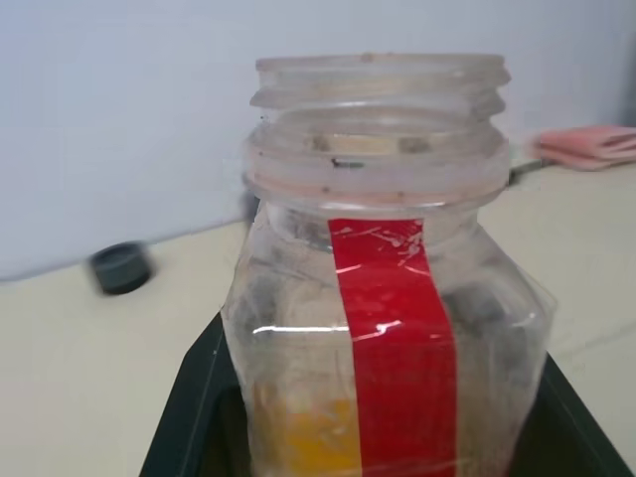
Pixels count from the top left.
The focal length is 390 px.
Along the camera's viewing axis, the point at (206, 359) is 69 mm out.
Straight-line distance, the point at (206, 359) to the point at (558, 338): 283 mm.
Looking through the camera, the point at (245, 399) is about 63 mm away.
